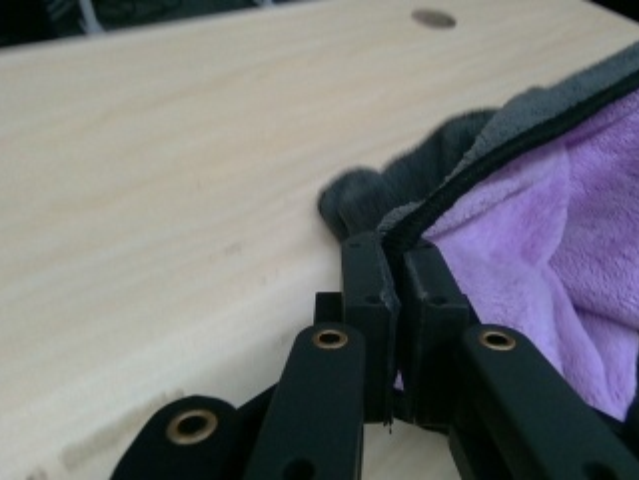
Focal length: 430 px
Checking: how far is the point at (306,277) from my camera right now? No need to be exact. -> 22 cm
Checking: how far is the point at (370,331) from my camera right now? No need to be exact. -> 8 cm
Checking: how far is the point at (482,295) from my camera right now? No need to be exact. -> 11 cm
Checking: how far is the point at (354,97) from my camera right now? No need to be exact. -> 34 cm
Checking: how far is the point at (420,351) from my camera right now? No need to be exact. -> 8 cm
